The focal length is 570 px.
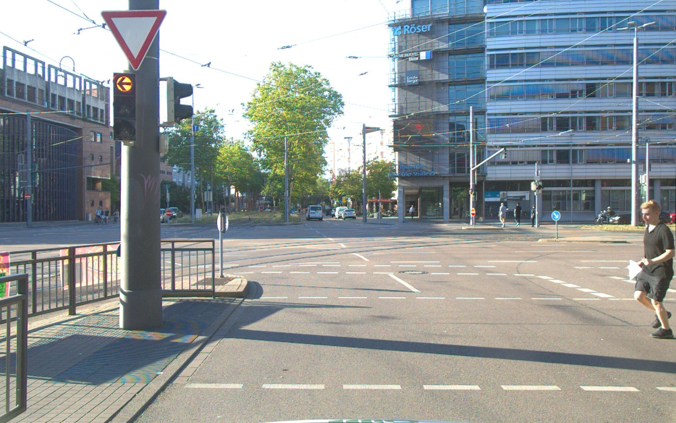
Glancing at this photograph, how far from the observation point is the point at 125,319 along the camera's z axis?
7290mm

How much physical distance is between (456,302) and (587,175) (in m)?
55.1

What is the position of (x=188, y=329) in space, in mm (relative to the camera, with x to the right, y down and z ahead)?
(-1990, 1484, 7316)

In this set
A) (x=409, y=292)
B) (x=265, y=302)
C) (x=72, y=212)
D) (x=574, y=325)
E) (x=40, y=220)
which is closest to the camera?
(x=574, y=325)

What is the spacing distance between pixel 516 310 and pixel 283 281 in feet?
17.3

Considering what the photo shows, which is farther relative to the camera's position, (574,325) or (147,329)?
(574,325)

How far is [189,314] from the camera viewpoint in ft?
27.5

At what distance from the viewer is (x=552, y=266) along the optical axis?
51.9 ft

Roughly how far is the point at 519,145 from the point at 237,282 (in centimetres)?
5369

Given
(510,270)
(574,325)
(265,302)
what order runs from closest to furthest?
(574,325)
(265,302)
(510,270)

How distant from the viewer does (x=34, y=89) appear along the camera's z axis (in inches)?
2853

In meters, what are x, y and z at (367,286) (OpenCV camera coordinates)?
(0.49, 1.51, 11.53)

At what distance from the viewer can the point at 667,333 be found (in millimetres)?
7090

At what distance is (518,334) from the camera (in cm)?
714

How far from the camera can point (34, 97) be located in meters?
74.9

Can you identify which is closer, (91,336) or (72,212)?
(91,336)

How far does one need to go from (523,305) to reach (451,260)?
7.93 meters

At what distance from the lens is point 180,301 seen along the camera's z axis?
374 inches

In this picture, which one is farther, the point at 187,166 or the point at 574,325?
the point at 187,166

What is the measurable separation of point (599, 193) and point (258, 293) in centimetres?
5661

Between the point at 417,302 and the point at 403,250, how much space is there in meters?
11.8

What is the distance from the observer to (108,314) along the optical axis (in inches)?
331

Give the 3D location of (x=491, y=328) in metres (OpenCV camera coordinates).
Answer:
(1.95, 1.51, 7.50)
